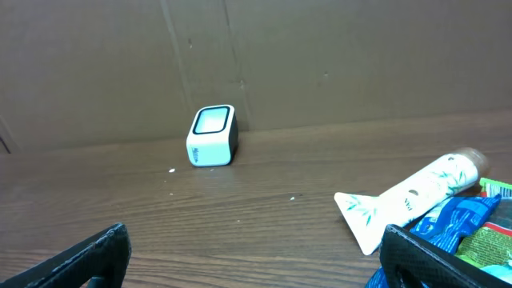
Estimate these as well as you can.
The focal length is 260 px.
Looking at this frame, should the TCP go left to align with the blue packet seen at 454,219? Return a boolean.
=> false
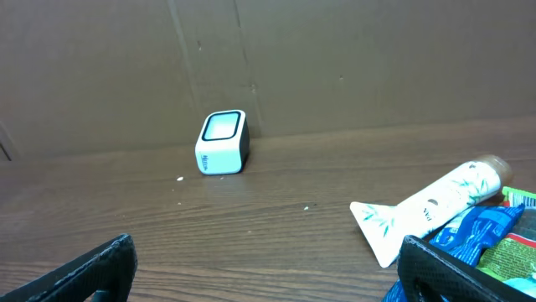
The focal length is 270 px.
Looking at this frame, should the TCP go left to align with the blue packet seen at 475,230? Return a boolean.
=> false
